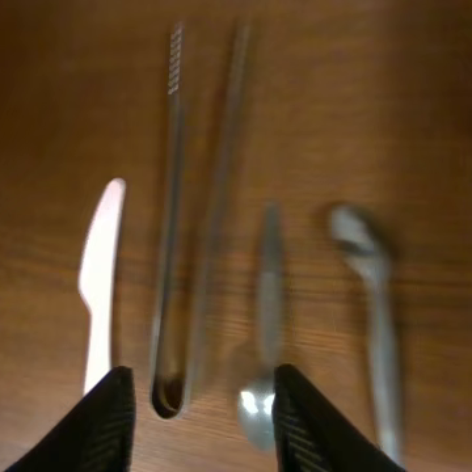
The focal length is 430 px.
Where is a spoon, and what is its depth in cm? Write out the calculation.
Position in the image: (256, 395)
Endpoints: (254, 444), (270, 203)
Size in pixels = sqrt((270 - 254)^2 + (444 - 203)^2) = 242 px
True size: about 12.9 cm
Distance from the camera = focal length * true size / size in pixels = 430 * 12.9 / 242 = 22.9 cm
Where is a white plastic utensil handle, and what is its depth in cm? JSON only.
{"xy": [102, 236], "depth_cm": 26.3}
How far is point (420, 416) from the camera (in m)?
0.204
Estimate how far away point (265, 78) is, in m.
0.247
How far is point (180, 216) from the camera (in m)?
0.251
